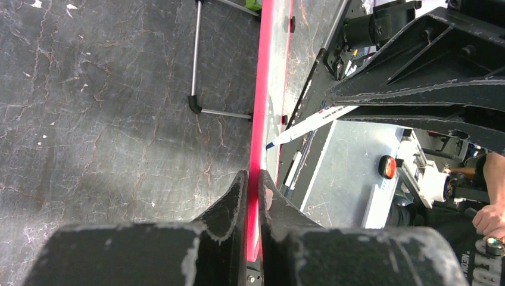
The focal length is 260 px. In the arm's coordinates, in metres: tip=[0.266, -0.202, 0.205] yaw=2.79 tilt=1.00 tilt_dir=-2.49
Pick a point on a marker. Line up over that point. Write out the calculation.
Marker: at (332, 112)
Going straight down, the gripper lands at: (145, 147)
Gap right in the image ~ 0.062 m
Gap up in the image ~ 0.037 m
Image right, in the arm's axes = (cos(yaw), sin(yaw)) = (cos(2.79), sin(2.79)) = (-0.939, 0.344)
Image up, in the arm's axes = (-sin(yaw), cos(yaw)) = (-0.344, -0.939)
Move = gap right * image right + gap up * image up = 0.062 * (-0.939, 0.344) + 0.037 * (-0.344, -0.939) = (-0.071, -0.013) m
Target = tip + move = (0.266, -0.202) + (-0.071, -0.013) = (0.195, -0.215) m
Distance to move = sqrt((-0.071)**2 + (-0.013)**2) = 0.072 m
Lined up already (within 0.02 m)? 0.072 >= 0.02, so no
